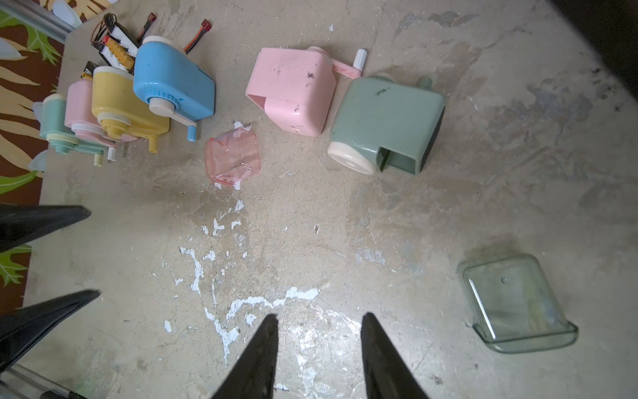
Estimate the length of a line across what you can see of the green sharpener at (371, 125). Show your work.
Physical size ≈ 8.3 cm
Opposite edges: (332, 124), (439, 127)
Apparent size = √((439 − 332)² + (127 − 124)²) = 107 px
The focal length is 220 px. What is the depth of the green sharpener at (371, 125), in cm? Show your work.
Distance = focal length × physical size ÷ apparent size = 220 × 8.3 ÷ 107 = 17.1 cm
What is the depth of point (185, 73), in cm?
28.2
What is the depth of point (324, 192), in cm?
24.8
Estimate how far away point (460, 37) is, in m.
0.21
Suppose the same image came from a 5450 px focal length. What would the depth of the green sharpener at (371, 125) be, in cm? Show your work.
Distance = focal length × physical size ÷ apparent size = 5450 × 8.3 ÷ 107 = 422.8 cm
